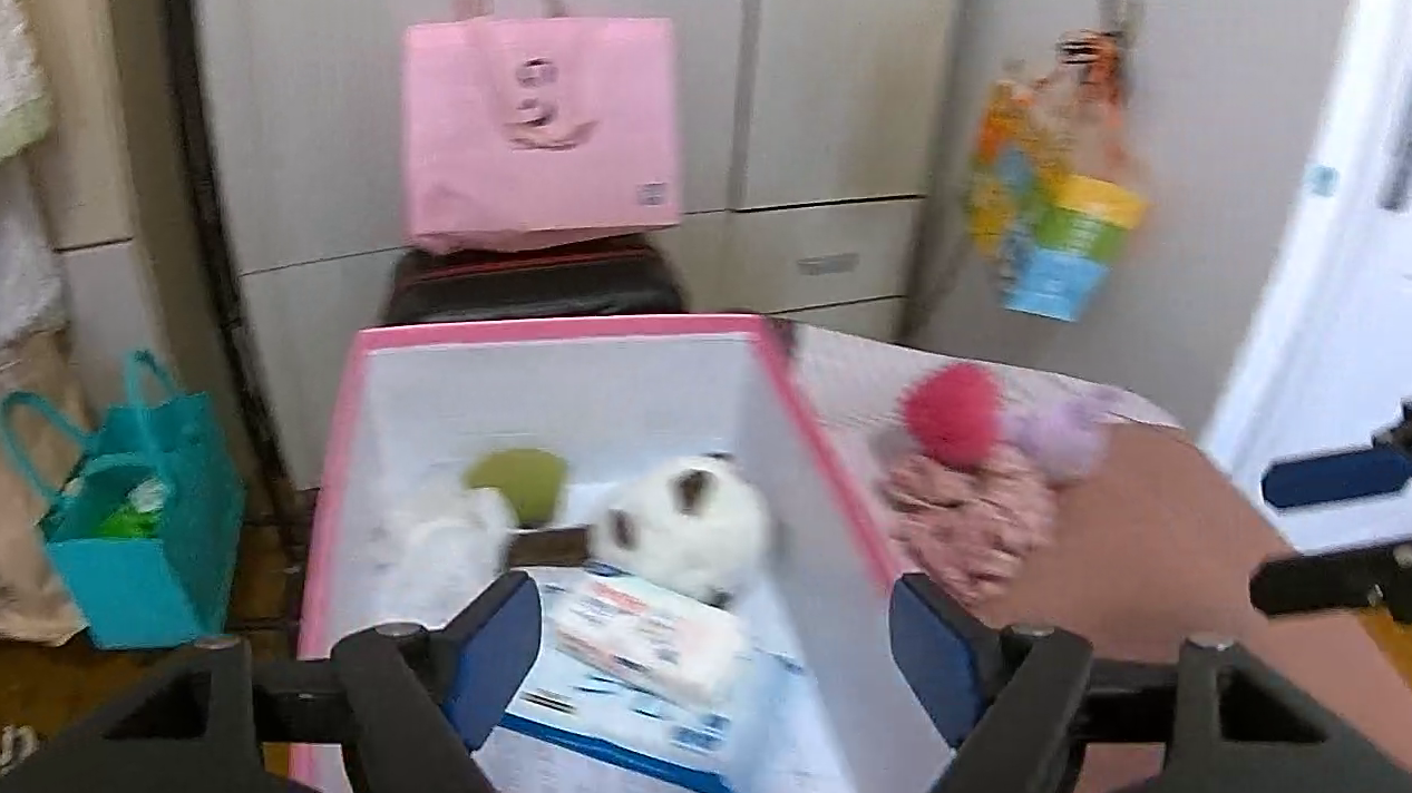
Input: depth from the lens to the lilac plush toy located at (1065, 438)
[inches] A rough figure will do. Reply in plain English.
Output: The lilac plush toy located at (1065, 438) is at a depth of 18 inches.
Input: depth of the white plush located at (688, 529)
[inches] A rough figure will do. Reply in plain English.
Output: The white plush located at (688, 529) is at a depth of 14 inches.
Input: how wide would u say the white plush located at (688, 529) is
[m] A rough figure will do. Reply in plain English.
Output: A grasp on the white plush located at (688, 529) requires a jaw opening of about 0.08 metres.
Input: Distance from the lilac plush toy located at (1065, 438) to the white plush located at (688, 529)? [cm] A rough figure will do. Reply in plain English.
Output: Measured in 3D, the distance from the white plush located at (688, 529) to the lilac plush toy located at (1065, 438) is 24 centimetres.
